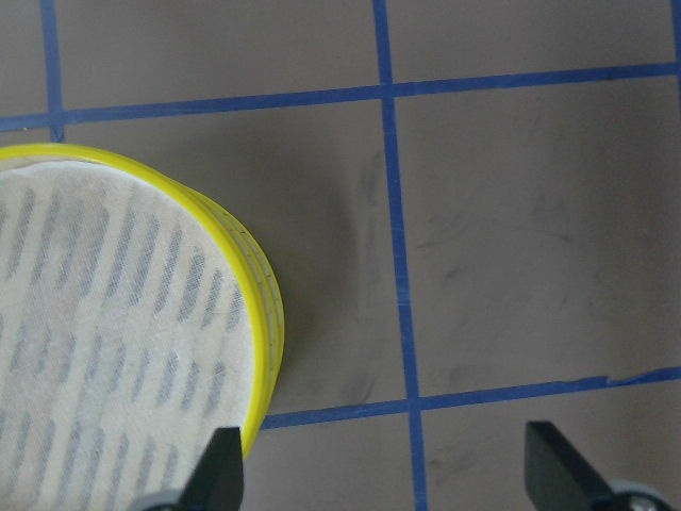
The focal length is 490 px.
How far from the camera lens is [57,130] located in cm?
35.5

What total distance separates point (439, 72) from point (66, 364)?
0.316 meters

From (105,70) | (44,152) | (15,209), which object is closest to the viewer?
(44,152)

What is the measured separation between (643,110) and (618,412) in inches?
9.29

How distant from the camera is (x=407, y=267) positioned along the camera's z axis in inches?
14.60

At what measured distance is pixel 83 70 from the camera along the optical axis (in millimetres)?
355

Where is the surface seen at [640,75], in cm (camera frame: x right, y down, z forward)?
(22.8, -13.8, 38.0)

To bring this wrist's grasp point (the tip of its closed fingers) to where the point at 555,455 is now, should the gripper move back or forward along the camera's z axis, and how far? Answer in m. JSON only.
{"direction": "back", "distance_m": 0.035}

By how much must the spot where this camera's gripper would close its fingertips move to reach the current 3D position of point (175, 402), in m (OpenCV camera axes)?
(-0.108, 0.025, 0.117)

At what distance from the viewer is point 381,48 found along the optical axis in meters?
0.368

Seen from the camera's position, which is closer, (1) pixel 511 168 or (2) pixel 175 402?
(2) pixel 175 402

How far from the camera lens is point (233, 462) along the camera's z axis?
0.440ft

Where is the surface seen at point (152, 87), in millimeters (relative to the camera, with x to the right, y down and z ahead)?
(-142, -120, 358)

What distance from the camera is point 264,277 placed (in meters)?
0.287

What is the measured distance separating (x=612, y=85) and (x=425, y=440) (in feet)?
1.011

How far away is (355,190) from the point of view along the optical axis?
36.8 cm

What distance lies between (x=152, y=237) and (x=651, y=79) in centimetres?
38.3

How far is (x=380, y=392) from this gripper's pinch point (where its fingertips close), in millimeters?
216

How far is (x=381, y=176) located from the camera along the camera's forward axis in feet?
1.210

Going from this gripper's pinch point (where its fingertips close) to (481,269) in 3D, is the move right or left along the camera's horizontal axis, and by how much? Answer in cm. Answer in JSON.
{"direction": "right", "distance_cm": 9.1}

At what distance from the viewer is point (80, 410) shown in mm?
275

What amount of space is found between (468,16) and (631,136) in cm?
15.7

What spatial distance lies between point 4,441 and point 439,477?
28.8cm

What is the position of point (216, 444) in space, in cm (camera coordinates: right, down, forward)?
(-3.6, 5.2, 13.4)

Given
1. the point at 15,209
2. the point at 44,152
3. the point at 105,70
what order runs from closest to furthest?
the point at 44,152 → the point at 15,209 → the point at 105,70

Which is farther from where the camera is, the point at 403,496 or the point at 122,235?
the point at 403,496
